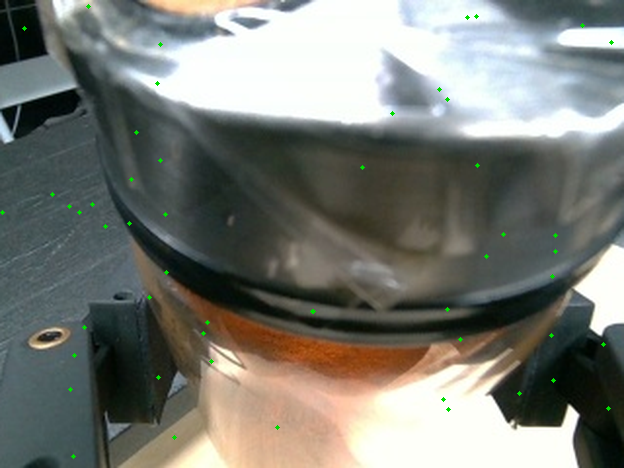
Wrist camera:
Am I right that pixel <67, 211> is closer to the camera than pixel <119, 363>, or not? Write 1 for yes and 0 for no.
0
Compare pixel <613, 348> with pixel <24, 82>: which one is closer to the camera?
Pixel <613, 348>.
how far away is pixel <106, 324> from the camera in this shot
7.1 cm.
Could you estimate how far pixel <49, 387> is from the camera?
5.4 cm.
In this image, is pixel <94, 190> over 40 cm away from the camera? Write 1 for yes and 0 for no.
0
